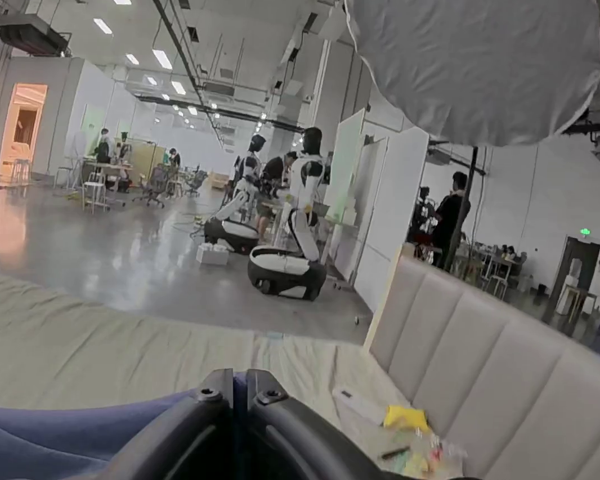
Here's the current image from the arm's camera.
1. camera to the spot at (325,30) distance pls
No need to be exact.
Roughly 4.4 meters.
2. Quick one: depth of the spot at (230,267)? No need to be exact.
That's 3.4 meters.
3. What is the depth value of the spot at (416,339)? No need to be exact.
The camera is 0.8 meters from the spot at (416,339).
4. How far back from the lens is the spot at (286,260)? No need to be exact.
2.8 meters or so.
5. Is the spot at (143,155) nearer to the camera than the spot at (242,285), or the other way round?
The spot at (242,285) is in front.
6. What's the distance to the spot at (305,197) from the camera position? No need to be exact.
I'd estimate 2.7 meters.
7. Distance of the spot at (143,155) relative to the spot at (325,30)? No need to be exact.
4.3 meters or so.
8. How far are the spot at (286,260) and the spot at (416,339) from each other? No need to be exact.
Straight line: 2.1 meters.
